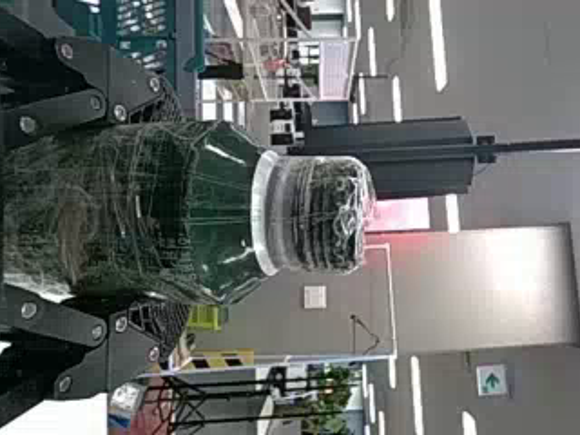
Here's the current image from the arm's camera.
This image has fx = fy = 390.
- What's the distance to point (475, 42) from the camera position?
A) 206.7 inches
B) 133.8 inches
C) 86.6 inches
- B)
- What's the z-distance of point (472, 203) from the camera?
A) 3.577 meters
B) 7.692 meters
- A)
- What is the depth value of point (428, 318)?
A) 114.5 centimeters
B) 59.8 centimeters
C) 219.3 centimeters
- C)
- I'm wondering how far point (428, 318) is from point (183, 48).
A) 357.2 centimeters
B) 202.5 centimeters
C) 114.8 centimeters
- B)
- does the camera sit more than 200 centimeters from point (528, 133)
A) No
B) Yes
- B)
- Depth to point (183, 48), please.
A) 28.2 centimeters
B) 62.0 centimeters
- B)
